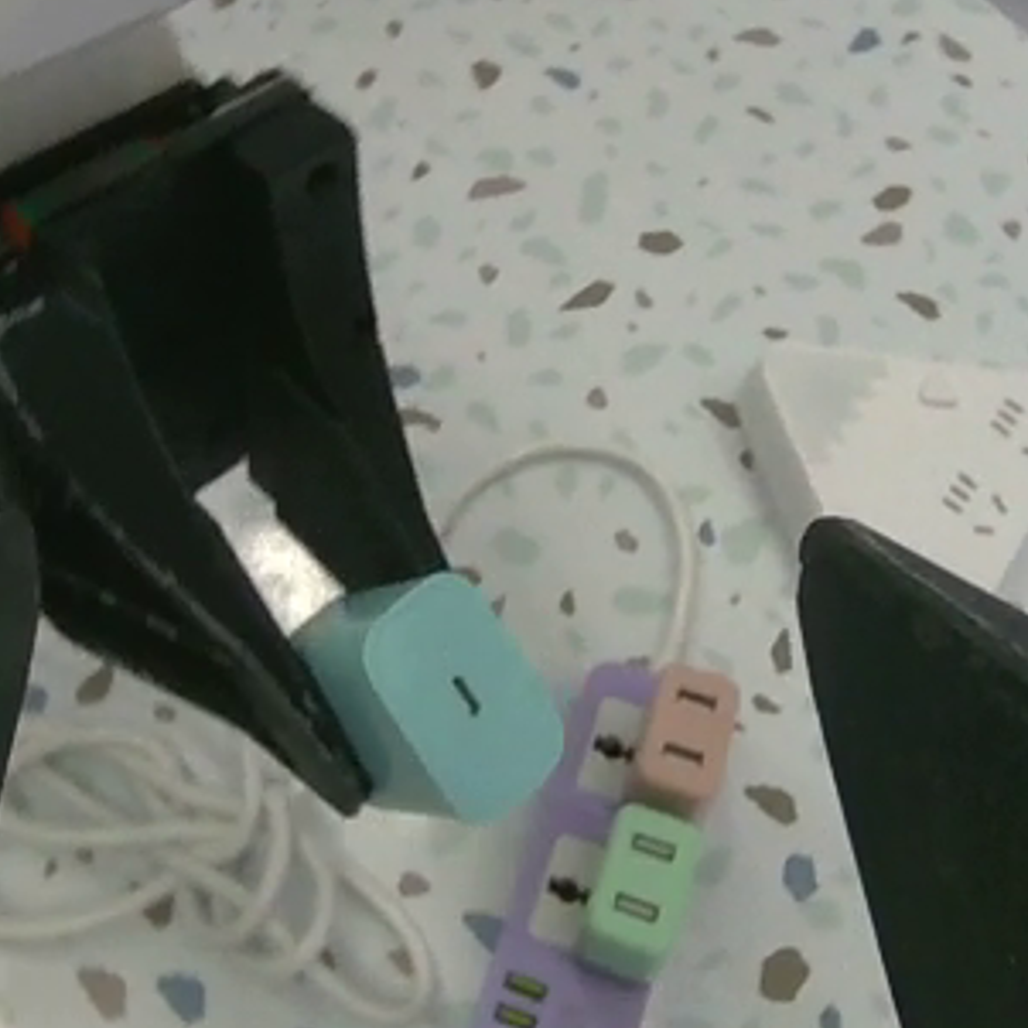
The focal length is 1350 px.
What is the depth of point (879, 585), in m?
0.124
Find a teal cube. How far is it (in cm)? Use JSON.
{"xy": [647, 879], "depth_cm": 38.3}
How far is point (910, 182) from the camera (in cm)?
62.2
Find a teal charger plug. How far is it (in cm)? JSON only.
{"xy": [449, 712], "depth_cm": 23.3}
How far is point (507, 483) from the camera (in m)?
0.539
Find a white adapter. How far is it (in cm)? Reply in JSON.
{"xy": [951, 455], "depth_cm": 50.1}
